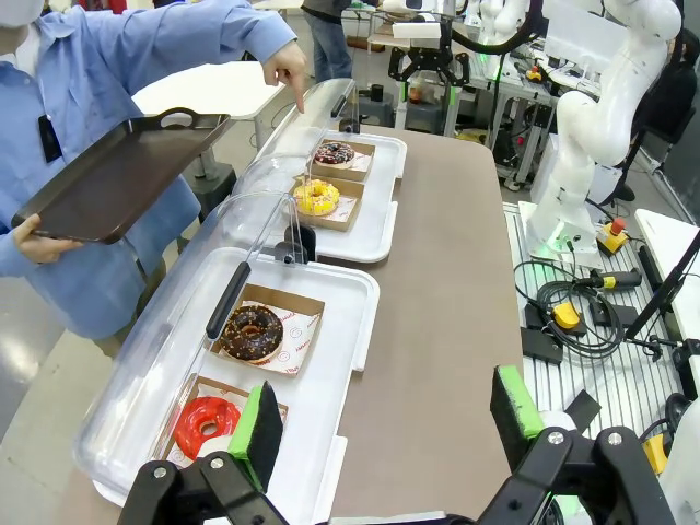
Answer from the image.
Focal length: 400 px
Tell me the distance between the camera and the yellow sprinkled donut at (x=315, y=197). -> About 784 millimetres.
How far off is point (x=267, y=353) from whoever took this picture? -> About 531 millimetres.
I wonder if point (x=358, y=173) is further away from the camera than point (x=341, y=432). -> Yes.
